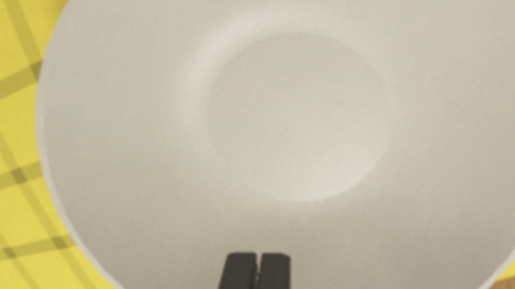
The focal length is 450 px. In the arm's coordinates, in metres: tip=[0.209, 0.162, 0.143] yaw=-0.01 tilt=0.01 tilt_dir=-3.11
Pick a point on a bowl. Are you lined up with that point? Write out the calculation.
Bowl: at (299, 111)
Going straight down, the gripper lands at: (281, 126)
Error right in the image ≈ 0.007 m
Error up in the image ≈ 0.006 m
Image right, in the arm's axes = (cos(yaw), sin(yaw)) = (cos(-0.01), sin(-0.01)) = (1.000, -0.010)
Image up, in the arm's axes = (-sin(yaw), cos(yaw)) = (0.010, 1.000)
Move = error right × image right + error up × image up = 0.007 × (1.000, -0.010) + 0.006 × (0.010, 1.000) = (0.007, 0.006) m
Target = tip + move = (0.209, 0.162) + (0.007, 0.006) = (0.216, 0.168) m
Distance to move = √(0.007² + 0.006²) = 0.009 m
Lined up (within 0.02 m)? 0.009 < 0.02, so yes
